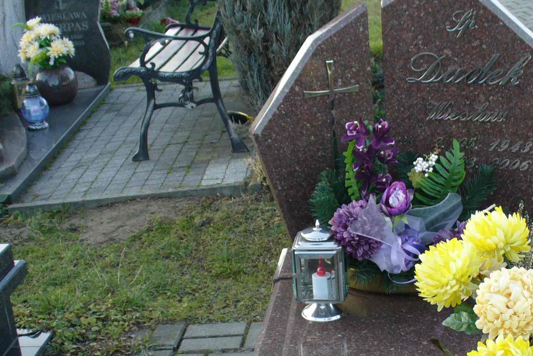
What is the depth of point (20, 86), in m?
5.86
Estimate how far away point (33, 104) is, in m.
5.47
